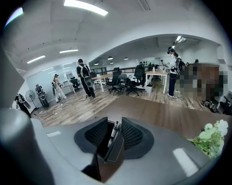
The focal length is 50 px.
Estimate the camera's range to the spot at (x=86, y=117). 1.27 metres
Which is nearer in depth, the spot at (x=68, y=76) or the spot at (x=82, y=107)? the spot at (x=82, y=107)
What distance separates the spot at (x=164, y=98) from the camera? 1.43 metres
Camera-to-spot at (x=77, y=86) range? 3.73 metres
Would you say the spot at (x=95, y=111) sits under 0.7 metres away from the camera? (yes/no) no
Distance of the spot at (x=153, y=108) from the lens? 0.31 metres
